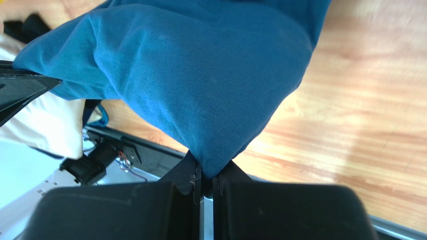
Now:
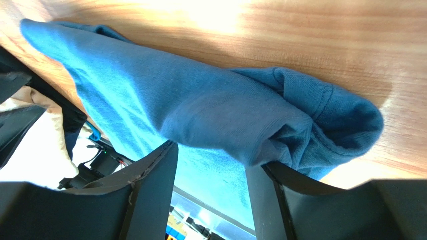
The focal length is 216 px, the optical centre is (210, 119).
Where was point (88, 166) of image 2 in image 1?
[87, 155]
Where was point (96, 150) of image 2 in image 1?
[94, 142]
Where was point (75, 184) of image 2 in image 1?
[75, 168]
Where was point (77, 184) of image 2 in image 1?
[77, 169]
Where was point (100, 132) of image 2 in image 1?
[109, 117]
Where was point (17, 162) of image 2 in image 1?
[29, 132]
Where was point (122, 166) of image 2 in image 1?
[122, 157]
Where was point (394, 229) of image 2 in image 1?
on the gripper
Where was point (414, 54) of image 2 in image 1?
out of view
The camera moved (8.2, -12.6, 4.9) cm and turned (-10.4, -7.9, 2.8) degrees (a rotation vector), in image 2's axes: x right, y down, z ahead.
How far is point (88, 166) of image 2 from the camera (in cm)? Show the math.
Same point in image 1: (87, 155)
Lens distortion: small
Corrected for the turn = (87, 155) rotated by (10.4, 7.9, -2.8) degrees = (126, 119)
Disparity in y = 119 - 166 = -47 px
Pixels from centre = 119 - 119 = 0 px
Depth = (focal length · move down - pixels from centre · move ahead) / disparity = (216 · (-12.6) - 0 · 4.9) / (-47) = (-2721.6 - 0) / (-47) = -2721.6 / (-47) = 57.9 cm
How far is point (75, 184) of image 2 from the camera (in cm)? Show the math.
Same point in image 1: (75, 168)
Lens distortion: small
Corrected for the turn = (75, 168) rotated by (10.4, 7.9, -2.8) degrees = (117, 131)
Disparity in y = 131 - 184 = -53 px
Pixels from centre = 131 - 119 = 12 px
Depth = (focal length · move down - pixels from centre · move ahead) / disparity = (216 · (-12.6) - 12 · 4.9) / (-53) = (-2721.6 - 58.8) / (-53) = -2780.4 / (-53) = 52.5 cm
